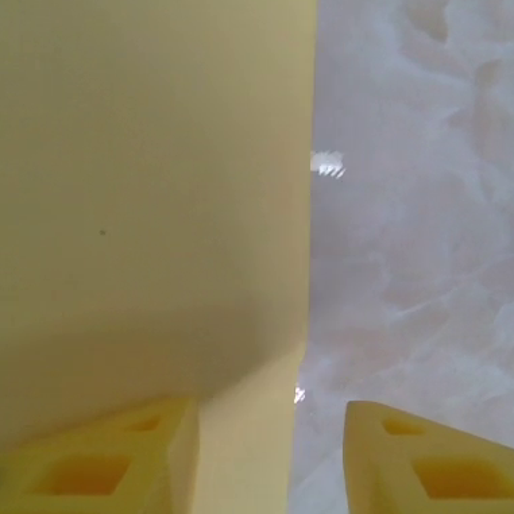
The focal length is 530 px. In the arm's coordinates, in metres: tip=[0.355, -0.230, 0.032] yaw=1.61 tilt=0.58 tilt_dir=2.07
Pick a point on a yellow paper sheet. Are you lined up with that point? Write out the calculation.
Yellow paper sheet: at (81, 77)
Going straight down, the gripper lands at: (236, 387)
Gap right in the picture ≈ -0.027 m
Gap up in the picture ≈ 0.059 m
Picture right, in the arm's axes = (cos(yaw), sin(yaw)) = (cos(1.61), sin(1.61)) = (-0.039, 0.999)
Picture up, in the arm's axes = (-sin(yaw), cos(yaw)) = (-0.999, -0.039)
Move = gap right × picture right + gap up × picture up = -0.027 × (-0.039, 0.999) + 0.059 × (-0.999, -0.039) = (-0.058, -0.029) m
Goal = tip + move = (0.355, -0.230) + (-0.058, -0.029) = (0.297, -0.259) m
Length of the move = √((-0.058)² + (-0.029)²) = 0.065 m
Lined up (within 0.02 m)? 0.065 ≥ 0.02, so no
